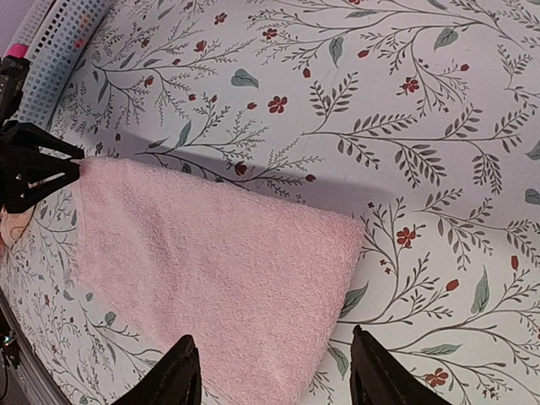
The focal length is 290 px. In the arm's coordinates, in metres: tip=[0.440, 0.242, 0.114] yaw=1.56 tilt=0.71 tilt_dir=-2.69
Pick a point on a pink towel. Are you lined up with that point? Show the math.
Pink towel: pixel (239, 269)
Going straight down, the gripper lands at: (320, 308)
Gap right in the image ≈ -0.058 m
Gap up in the image ≈ 0.023 m
Image right, in the arm's axes = (cos(yaw), sin(yaw)) = (cos(1.56), sin(1.56)) = (0.011, 1.000)
Image up, in the arm's axes = (-sin(yaw), cos(yaw)) = (-1.000, 0.011)
Move = gap right × image right + gap up × image up = -0.058 × (0.011, 1.000) + 0.023 × (-1.000, 0.011) = (-0.024, -0.058) m
New position = tip + move = (0.440, 0.242) + (-0.024, -0.058) = (0.416, 0.184) m
Distance to move = √((-0.024)² + (-0.058)²) = 0.063 m
Lined up (within 0.02 m)? 0.063 ≥ 0.02, so no
